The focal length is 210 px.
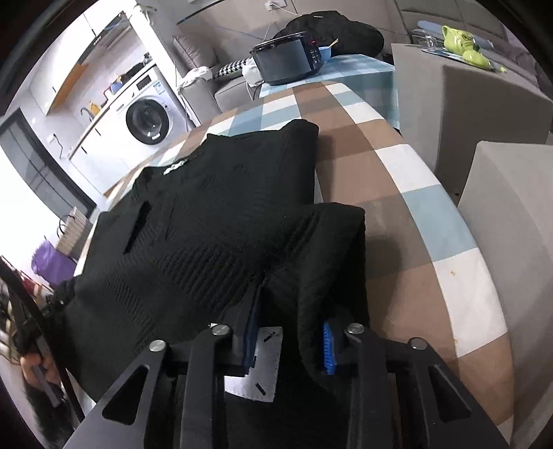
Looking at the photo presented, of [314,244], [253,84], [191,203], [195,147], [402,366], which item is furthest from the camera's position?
[253,84]

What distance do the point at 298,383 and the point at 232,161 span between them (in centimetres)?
24.6

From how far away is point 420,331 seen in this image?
101 mm

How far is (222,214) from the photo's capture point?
195 mm

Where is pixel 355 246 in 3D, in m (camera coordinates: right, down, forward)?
(0.040, 0.004, 0.116)

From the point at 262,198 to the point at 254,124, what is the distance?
22.7 cm

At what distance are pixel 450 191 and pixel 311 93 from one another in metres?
0.48

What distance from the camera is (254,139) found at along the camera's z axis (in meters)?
0.26

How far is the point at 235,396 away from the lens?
0.10 meters

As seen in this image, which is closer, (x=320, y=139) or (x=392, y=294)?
(x=392, y=294)

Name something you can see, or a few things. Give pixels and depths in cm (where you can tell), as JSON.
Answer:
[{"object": "black knit sweater", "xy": [225, 207], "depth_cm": 20.0}, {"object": "black cooker", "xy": [290, 62], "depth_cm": 64.6}, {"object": "white label", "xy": [259, 366]}]

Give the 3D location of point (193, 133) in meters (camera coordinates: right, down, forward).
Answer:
(-0.225, -0.260, 0.442)

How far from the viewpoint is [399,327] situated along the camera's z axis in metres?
0.11

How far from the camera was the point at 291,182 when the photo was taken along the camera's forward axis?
0.18 m

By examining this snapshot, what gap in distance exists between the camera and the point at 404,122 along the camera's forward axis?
592 millimetres

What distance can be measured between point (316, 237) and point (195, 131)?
482 millimetres

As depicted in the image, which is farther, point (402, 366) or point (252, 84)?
point (252, 84)

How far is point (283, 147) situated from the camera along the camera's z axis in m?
0.20
